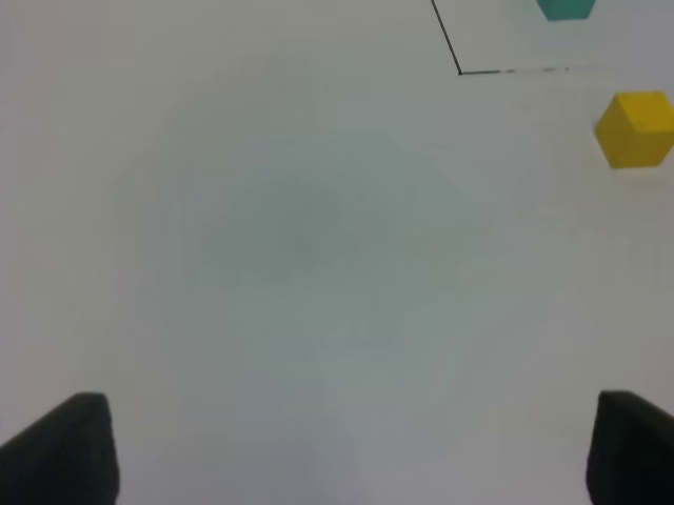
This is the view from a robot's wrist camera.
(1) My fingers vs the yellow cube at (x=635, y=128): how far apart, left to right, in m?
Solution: 0.207 metres to the right
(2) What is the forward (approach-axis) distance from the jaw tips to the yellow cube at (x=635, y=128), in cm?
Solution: Approx. 35.5 centimetres
